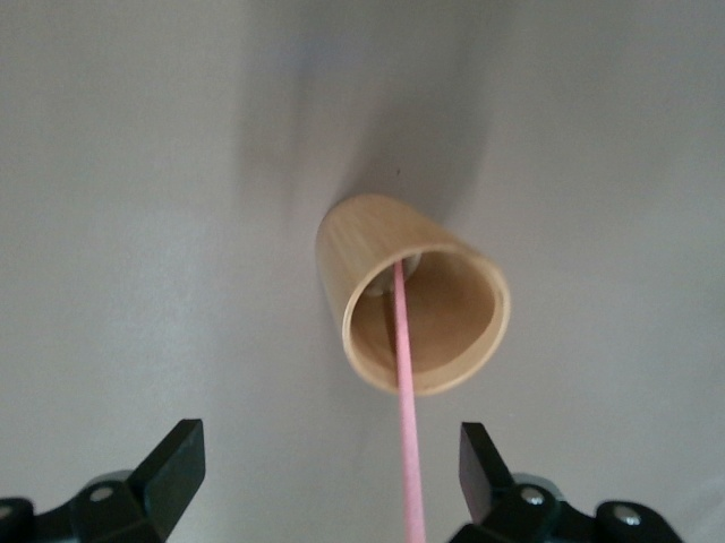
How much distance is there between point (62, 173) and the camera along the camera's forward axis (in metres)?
0.26

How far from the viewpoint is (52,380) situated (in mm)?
306

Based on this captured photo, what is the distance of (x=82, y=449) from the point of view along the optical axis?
32.9cm

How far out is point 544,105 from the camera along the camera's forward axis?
31.5 centimetres

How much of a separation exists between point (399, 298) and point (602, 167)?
213 millimetres

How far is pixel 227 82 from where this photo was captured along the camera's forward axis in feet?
0.87

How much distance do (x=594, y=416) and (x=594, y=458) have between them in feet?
0.19

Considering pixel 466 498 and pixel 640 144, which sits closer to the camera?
pixel 466 498

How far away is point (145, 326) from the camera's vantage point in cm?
30.7

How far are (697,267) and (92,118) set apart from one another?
49.6 cm

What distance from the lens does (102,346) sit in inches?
12.03

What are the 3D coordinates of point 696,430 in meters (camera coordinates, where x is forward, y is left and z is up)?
(0.480, -0.366, -0.174)

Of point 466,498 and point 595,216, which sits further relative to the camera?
point 595,216

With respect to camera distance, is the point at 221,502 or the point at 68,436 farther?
the point at 221,502

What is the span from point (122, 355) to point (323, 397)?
15.3 centimetres

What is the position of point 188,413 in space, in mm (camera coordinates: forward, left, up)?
(338, 137, -109)

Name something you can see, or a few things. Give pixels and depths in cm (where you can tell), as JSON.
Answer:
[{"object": "wooden cup", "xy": [412, 296]}, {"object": "pink chopstick", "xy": [404, 385], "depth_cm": 21.2}]

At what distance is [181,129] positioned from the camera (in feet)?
0.89
